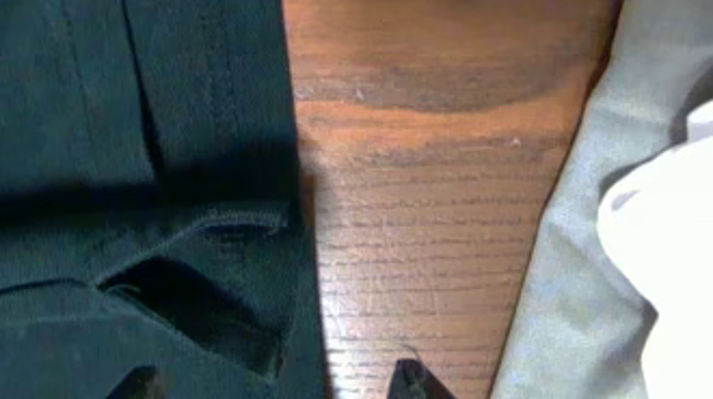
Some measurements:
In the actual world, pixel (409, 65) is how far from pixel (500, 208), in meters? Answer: It's about 0.042 m.
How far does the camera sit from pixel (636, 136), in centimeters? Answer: I'd estimate 16.9 cm.
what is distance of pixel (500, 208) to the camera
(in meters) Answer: Approximately 0.180 m.
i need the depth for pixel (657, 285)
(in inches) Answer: Depth: 6.7 in.
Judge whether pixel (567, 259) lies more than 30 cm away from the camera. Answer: Nope
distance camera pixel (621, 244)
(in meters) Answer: Pixel (621, 244) sits about 0.172 m away.
